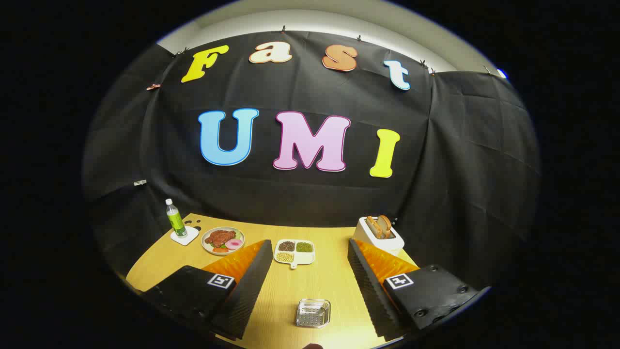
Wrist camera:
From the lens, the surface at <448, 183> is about 27.5in away.
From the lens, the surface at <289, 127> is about 27.9in away.
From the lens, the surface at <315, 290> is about 15.5in away.
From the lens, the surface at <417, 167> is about 35.3in away.
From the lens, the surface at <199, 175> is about 27.9in away.
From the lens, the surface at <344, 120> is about 28.8in away.
